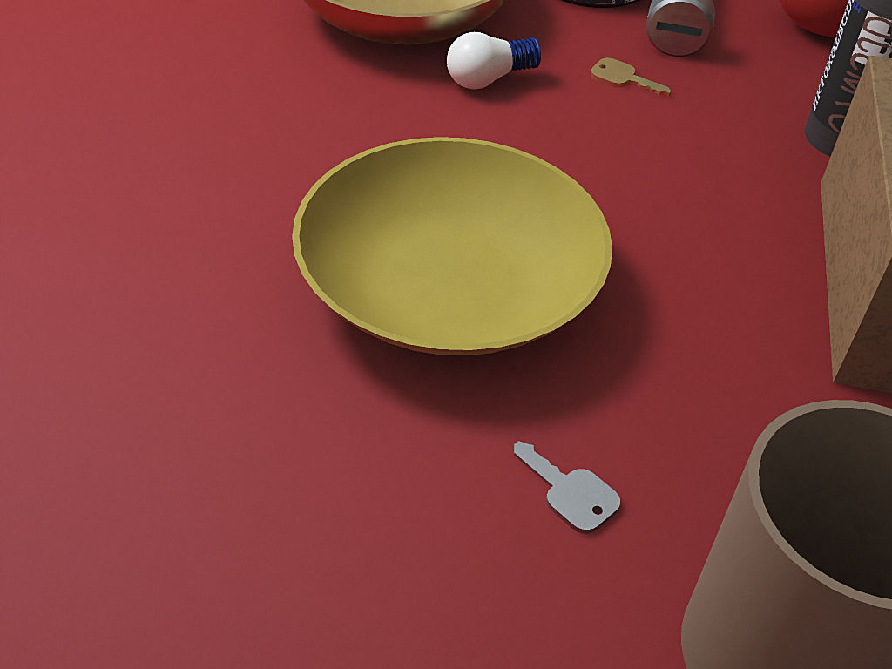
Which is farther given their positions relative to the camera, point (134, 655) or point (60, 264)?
point (60, 264)

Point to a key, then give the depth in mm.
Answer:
[623,76], 617 mm

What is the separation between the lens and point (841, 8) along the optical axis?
62.5 cm

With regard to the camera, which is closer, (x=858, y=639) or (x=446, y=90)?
(x=858, y=639)

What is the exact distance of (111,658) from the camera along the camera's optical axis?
36.5 centimetres

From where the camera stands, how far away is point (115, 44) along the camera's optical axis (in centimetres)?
61.8

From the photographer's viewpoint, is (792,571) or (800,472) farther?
(800,472)

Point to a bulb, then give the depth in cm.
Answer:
(489, 58), 58.5 cm

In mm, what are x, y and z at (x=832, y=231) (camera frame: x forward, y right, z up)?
(518, 183, 49)

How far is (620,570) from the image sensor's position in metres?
0.398

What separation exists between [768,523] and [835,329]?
0.658ft

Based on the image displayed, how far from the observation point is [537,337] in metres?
0.437

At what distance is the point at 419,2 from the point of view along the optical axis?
0.660 metres

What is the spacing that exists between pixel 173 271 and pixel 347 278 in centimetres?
8.0

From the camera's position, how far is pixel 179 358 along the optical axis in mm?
458

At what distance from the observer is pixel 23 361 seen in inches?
17.81

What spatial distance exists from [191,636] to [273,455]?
0.263 ft

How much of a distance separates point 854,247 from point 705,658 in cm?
20.5

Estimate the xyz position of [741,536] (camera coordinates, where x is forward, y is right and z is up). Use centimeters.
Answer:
(31.7, 8.6, -5.9)
